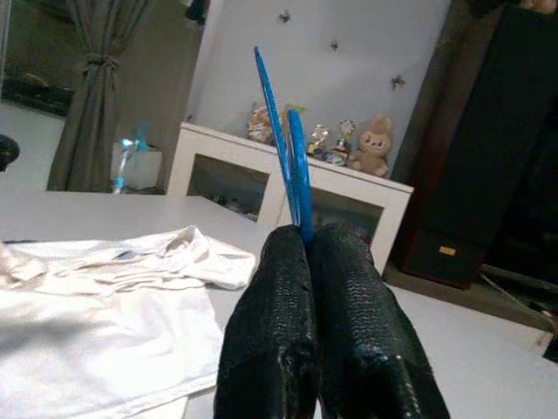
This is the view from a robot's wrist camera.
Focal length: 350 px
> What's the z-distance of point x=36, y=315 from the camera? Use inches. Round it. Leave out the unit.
12
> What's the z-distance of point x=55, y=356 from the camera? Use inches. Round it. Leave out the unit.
11
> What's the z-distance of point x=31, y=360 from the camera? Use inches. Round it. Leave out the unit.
10
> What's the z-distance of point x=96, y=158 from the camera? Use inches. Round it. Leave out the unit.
53
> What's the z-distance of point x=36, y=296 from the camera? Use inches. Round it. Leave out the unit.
13
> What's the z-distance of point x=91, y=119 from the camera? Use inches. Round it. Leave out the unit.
52
